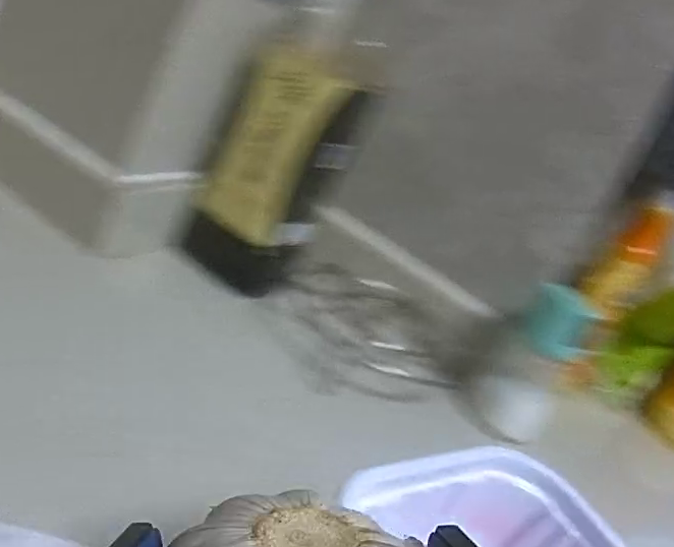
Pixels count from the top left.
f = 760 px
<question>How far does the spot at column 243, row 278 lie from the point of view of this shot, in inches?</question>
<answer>Looks like 22.3in.</answer>
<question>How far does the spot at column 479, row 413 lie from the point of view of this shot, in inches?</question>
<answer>Looks like 22.4in.</answer>
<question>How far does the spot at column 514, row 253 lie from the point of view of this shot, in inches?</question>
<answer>Looks like 24.2in.</answer>
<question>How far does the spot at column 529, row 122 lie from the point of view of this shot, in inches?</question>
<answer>Looks like 23.4in.</answer>
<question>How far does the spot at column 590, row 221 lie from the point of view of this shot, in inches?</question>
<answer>Looks like 23.1in.</answer>
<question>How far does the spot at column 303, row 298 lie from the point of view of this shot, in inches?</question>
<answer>Looks like 24.0in.</answer>
